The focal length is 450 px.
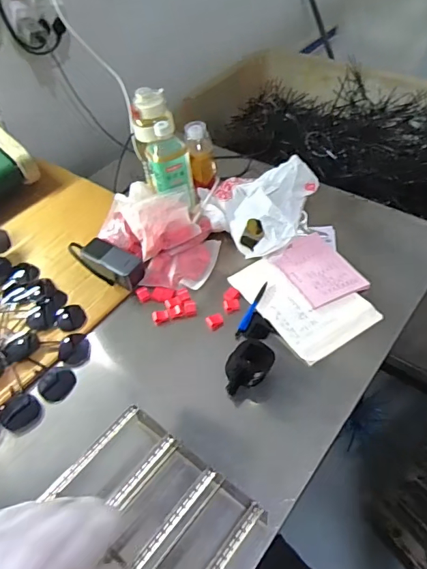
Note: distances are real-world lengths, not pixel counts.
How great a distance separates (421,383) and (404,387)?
0.188 feet

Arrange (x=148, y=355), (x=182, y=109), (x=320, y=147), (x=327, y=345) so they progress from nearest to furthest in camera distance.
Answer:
(x=327, y=345)
(x=148, y=355)
(x=320, y=147)
(x=182, y=109)

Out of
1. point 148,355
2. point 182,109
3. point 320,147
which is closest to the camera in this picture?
point 148,355

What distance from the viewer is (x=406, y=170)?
1.239 m

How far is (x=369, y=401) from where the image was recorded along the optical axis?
1474 millimetres

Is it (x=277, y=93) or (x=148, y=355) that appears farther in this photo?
(x=277, y=93)

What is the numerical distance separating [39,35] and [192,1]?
789 millimetres

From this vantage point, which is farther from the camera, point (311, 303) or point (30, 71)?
point (30, 71)

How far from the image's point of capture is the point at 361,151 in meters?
1.281

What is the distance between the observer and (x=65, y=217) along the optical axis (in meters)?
1.054

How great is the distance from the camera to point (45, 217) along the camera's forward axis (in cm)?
104.3

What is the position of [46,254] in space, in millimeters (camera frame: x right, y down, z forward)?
(-368, -67, 987)

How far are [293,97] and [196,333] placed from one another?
3.516ft

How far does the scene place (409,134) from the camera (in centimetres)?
149.2

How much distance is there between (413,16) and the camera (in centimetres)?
201.0

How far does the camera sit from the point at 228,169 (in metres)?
1.119

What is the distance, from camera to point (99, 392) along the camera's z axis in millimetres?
864

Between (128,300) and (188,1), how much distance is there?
49.44 inches

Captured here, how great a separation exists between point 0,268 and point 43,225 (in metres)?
0.139

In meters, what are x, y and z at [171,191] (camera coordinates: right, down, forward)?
(-0.091, -0.201, 0.966)

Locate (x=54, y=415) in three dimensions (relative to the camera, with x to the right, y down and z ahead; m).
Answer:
(-0.271, 0.223, 0.760)

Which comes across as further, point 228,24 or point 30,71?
point 228,24

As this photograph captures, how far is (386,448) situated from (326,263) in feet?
2.883
